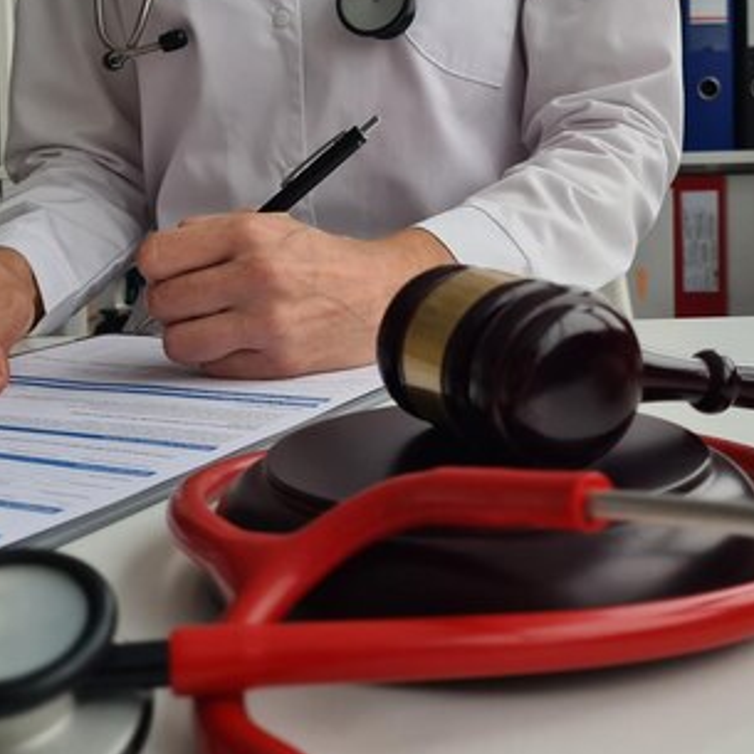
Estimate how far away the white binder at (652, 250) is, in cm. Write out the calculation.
Edge pixels: (667, 192), (667, 317)
Real span ≈ 20.1 cm
Span in pixels = 317 - 192 = 125 px
Focal length ≈ 1170 px
Distance = focal length × real span / span in pixels = 1170 × 20.1 / 125 = 188.1 cm
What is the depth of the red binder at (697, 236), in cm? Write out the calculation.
Edge pixels: (699, 173), (701, 317)
Real span ≈ 23.1 cm
Span in pixels = √((701 - 699)² + (317 - 173)²) = 144 px
Distance = focal length × real span / span in pixels = 1170 × 23.1 / 144 = 187.7 cm
